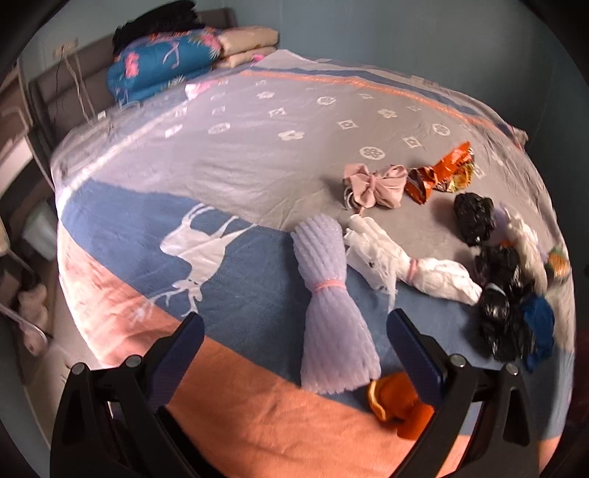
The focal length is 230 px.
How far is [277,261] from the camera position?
0.21m

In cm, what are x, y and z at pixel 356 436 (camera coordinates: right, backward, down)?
(4.4, -11.5, 13.3)

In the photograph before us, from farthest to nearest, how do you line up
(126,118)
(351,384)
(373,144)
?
1. (126,118)
2. (373,144)
3. (351,384)

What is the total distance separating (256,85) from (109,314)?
2.230 feet

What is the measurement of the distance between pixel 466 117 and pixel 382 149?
457 mm

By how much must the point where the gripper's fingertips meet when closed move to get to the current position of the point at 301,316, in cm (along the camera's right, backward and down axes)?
(0.6, -4.7, 1.9)

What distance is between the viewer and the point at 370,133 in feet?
1.23

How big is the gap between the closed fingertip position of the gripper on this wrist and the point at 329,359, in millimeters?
43

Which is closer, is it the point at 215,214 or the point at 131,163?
the point at 215,214

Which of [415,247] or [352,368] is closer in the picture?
[352,368]

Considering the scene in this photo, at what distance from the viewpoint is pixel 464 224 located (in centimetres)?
21.4

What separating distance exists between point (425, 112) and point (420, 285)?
515 millimetres

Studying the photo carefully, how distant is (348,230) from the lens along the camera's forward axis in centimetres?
21.7

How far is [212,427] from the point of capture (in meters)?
0.11

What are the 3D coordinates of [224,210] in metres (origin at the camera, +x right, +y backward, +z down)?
(-0.082, -0.253, -0.046)

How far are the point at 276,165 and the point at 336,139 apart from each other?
13.1cm

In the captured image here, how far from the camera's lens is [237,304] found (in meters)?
0.18

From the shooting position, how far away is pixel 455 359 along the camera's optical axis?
6.2 cm

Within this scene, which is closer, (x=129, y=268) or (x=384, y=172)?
(x=129, y=268)

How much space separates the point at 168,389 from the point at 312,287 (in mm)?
127

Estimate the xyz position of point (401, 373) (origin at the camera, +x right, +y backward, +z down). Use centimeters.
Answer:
(7.7, -13.1, 8.8)

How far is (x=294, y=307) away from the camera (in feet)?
0.60

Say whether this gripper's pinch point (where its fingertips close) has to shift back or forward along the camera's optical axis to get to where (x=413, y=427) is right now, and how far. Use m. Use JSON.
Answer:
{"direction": "back", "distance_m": 0.034}

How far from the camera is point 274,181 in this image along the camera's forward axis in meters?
0.29

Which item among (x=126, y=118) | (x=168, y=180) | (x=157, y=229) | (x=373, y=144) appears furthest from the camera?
(x=126, y=118)

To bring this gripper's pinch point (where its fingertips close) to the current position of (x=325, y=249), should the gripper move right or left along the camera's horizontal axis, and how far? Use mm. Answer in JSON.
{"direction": "right", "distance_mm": 26}

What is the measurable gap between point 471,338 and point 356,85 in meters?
0.70
